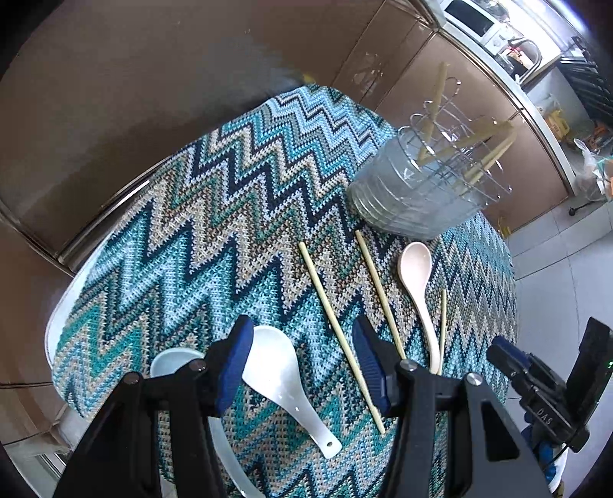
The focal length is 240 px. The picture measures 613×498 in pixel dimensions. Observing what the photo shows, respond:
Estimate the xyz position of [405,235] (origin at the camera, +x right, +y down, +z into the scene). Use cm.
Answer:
(12.1, -2.6, 25.7)

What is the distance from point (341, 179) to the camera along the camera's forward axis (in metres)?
0.260

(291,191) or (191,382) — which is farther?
(291,191)

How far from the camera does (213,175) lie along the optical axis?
20.1cm

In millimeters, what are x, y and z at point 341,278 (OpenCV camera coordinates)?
(35, 19, 210)

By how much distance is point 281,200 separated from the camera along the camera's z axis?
0.217m

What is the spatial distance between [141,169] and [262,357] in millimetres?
228

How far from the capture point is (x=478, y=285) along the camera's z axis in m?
0.296

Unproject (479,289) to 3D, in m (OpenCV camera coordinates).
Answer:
(0.277, 0.050, 0.292)

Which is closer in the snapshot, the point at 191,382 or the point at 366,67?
the point at 191,382

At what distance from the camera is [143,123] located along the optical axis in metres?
0.156

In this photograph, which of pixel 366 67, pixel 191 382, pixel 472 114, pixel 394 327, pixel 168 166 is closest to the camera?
pixel 191 382

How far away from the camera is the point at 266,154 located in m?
0.233

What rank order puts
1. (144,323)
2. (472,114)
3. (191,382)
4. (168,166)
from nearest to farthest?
1. (191,382)
2. (144,323)
3. (168,166)
4. (472,114)

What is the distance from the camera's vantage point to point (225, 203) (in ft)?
0.640

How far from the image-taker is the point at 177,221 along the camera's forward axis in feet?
0.564

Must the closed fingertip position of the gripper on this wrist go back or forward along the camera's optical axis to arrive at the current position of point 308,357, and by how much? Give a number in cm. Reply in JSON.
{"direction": "forward", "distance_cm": 4.2}

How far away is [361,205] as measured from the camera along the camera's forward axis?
0.235 m

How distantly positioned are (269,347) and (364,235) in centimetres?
15.0

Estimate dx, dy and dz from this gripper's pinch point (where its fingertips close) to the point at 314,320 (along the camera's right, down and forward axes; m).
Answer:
(0.010, 0.016, 0.056)

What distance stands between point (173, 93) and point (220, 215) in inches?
5.30

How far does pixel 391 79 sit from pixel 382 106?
19.9 cm

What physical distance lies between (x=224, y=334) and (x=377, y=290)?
5.69 inches

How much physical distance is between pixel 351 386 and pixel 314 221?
0.503 ft

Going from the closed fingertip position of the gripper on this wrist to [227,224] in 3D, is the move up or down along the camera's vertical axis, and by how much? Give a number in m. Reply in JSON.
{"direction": "up", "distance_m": 0.063}

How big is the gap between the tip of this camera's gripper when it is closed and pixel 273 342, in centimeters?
3.9

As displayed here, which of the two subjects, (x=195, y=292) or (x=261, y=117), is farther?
(x=261, y=117)
